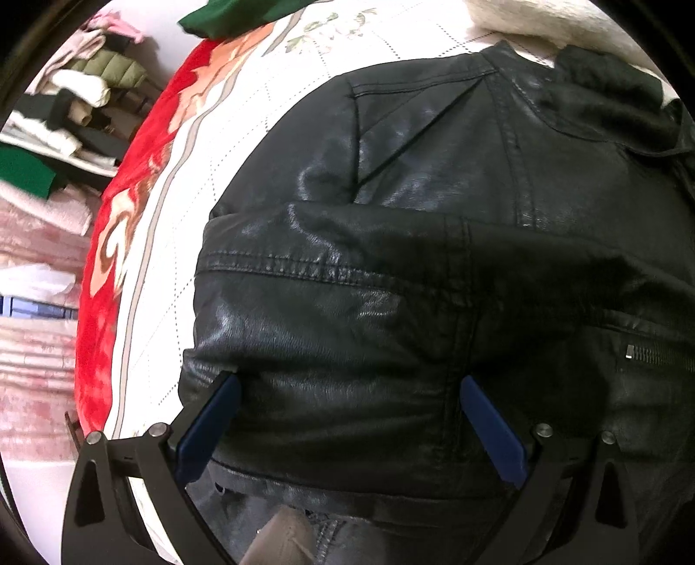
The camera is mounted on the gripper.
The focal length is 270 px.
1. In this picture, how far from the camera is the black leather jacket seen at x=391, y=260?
4.0 inches or so.
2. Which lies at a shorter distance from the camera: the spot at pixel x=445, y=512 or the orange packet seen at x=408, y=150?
I can't answer that: there isn't an orange packet in the photo.
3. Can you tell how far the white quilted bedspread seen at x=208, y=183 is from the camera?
Close to 8.2 inches.
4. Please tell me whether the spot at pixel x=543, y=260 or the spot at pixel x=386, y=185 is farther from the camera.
The spot at pixel x=386, y=185, I'd say.
